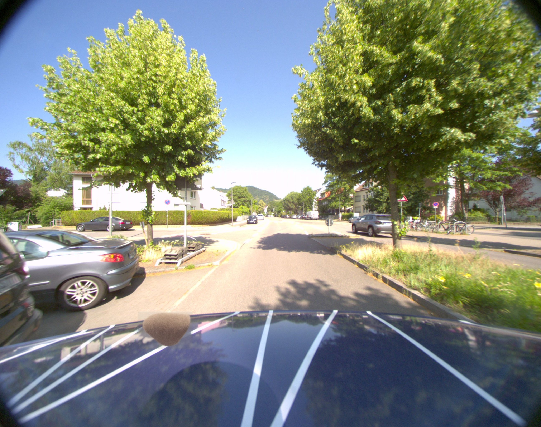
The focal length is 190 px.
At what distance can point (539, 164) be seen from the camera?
744cm

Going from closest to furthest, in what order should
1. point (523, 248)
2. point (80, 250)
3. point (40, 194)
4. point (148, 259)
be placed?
1. point (80, 250)
2. point (148, 259)
3. point (523, 248)
4. point (40, 194)

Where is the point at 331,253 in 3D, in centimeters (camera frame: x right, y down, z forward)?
(238, 151, 758)

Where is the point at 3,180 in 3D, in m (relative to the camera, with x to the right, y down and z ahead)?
(-38.35, -5.07, 27.18)

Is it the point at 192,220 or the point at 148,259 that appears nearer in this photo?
the point at 148,259

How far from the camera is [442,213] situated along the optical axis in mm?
32989

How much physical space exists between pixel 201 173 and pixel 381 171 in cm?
538

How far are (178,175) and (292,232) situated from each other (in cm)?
1252

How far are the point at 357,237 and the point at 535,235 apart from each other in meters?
13.2

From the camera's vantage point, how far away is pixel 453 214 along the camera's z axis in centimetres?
2955

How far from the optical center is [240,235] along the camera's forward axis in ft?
48.1

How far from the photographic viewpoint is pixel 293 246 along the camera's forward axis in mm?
10062

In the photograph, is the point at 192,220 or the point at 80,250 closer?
the point at 80,250

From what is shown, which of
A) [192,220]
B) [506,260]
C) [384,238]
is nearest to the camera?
[506,260]

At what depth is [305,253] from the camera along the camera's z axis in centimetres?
823

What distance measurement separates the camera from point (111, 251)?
394 centimetres

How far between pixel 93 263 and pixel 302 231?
15.8 metres

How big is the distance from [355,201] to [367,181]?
48509 mm

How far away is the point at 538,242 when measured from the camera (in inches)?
440

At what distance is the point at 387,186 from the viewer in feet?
20.0

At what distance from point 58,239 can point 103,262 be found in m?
1.65

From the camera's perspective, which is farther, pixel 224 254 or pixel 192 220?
pixel 192 220

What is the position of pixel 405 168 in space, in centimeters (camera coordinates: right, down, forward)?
(414, -145, 587)
